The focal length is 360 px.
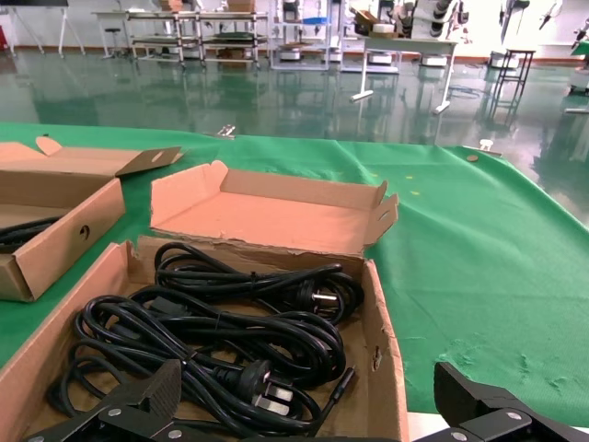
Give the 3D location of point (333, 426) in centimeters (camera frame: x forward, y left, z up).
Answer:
(24.7, -2.6, -14.0)

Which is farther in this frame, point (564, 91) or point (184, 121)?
point (564, 91)

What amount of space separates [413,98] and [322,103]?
937 millimetres

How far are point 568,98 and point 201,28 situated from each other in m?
4.445

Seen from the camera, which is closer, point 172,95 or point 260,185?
point 260,185

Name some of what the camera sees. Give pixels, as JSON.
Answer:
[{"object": "cords", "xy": [222, 322]}]

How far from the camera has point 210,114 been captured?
3.225 m

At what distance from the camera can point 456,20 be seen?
295.7cm

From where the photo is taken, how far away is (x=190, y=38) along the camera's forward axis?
15.788 ft

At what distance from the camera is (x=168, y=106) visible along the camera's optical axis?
11.251ft

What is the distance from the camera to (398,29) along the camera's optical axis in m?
2.896

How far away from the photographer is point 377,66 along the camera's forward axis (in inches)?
168.46

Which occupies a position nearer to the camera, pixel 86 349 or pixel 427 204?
pixel 86 349

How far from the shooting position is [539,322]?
32.6cm

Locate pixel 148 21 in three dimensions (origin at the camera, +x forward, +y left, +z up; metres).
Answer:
(5.053, 2.093, 2.849)

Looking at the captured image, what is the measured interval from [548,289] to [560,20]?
5.545 meters

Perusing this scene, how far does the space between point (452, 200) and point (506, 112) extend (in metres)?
3.342

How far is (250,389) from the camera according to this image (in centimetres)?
23.2
